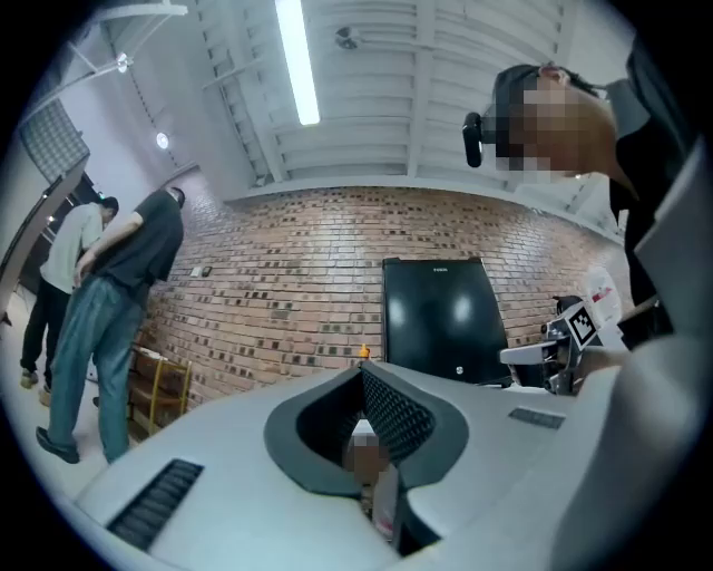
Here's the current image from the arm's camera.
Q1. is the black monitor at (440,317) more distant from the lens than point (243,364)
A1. No

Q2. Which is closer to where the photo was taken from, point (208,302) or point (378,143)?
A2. point (208,302)

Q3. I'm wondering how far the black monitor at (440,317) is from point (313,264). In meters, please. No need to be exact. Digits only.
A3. 0.86

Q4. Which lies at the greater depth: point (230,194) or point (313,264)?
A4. point (230,194)

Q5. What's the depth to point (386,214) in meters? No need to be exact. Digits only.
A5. 1.34

